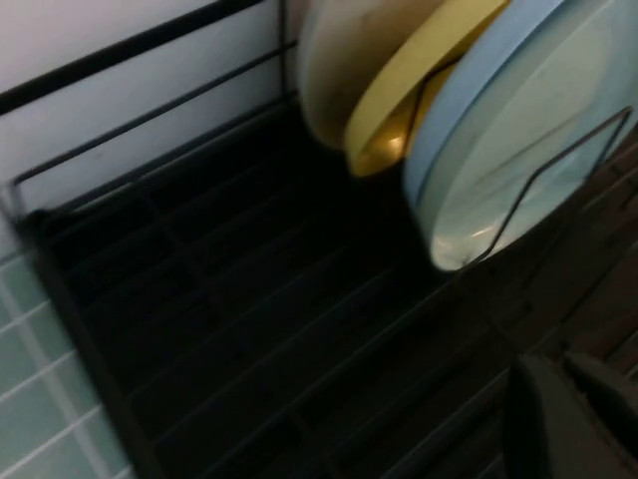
Give me the range from the camera to the spot at (291, 300). Round it.
~37 centimeters
Using depth, how far is the spot at (343, 333) from the spot at (237, 221)? Round it.
~10 centimeters
The spot at (291, 300) to the spot at (607, 429), how far? Round it.
~29 centimeters
For this image, is the camera closer to the spot at (488, 101) or not, when compared with the spot at (237, 221)? (yes/no)
yes
depth from camera for the spot at (454, 358)
Round it.
~36 centimeters
